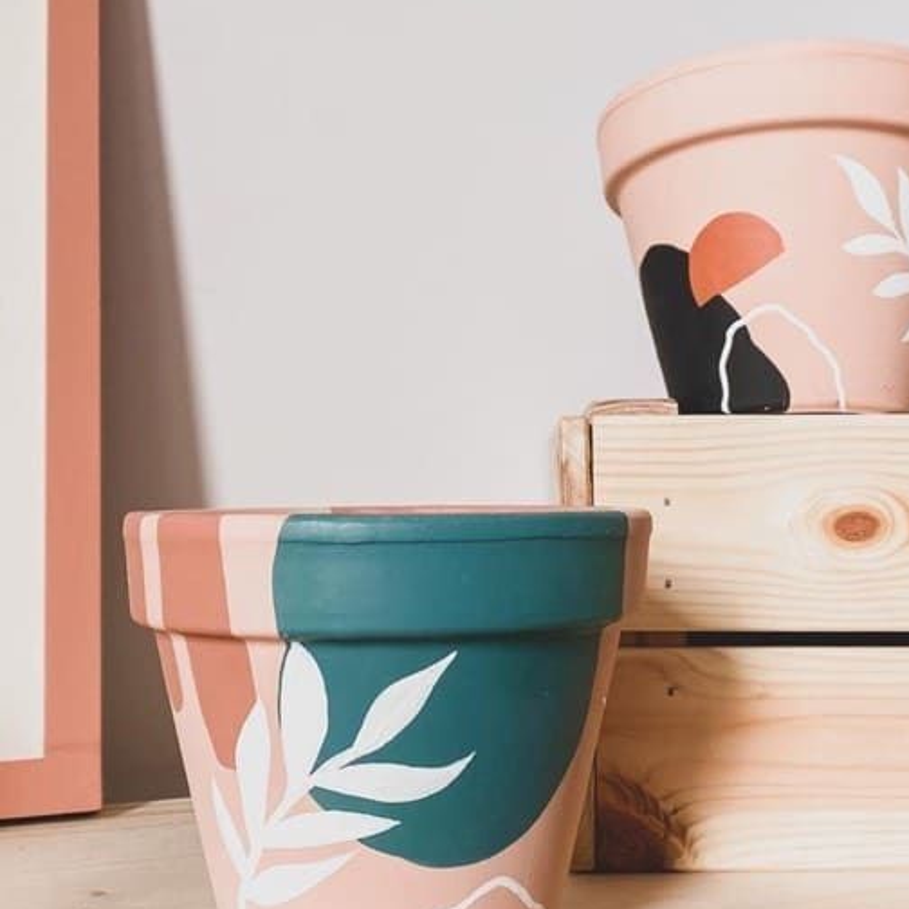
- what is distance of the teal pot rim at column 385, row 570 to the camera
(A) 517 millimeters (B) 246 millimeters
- (A) 517 millimeters
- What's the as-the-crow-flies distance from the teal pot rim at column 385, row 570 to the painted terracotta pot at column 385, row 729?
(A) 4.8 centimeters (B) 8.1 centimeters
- (A) 4.8 centimeters
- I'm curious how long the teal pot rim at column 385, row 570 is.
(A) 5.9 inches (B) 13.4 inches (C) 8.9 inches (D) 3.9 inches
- (A) 5.9 inches
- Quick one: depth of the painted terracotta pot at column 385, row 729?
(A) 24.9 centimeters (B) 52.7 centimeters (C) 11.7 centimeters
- (B) 52.7 centimeters
